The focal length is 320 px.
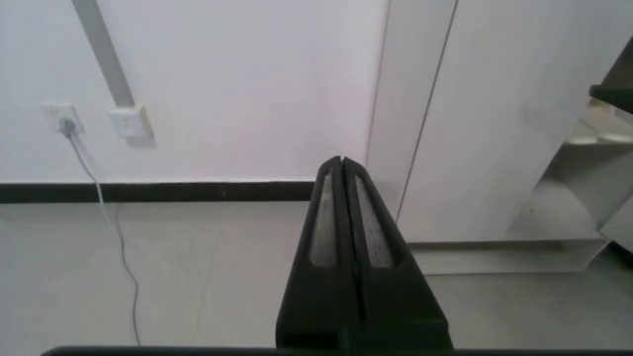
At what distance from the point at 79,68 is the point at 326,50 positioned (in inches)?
21.31

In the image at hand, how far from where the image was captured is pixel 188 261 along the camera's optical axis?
32.02 inches

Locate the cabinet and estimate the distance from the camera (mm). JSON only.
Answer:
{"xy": [495, 118], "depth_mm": 513}

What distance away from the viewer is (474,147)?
54.8cm

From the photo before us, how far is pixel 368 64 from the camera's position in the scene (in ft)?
2.376

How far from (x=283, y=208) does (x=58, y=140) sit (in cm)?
59.5

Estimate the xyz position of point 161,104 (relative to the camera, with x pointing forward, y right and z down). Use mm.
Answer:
(756, -360, -184)

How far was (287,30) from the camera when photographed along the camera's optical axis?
67.3 cm

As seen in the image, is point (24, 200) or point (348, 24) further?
point (24, 200)

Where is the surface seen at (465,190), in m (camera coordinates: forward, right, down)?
(0.617, 0.292, 0.016)

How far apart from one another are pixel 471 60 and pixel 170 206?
2.732 ft

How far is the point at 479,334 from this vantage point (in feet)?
2.373

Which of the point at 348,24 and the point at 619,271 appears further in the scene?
the point at 619,271

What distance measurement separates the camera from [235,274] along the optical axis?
795 mm

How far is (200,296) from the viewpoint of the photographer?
753 mm

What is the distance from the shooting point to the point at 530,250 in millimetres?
861

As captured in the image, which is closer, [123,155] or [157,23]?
[157,23]

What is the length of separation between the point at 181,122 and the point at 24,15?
1.130 feet
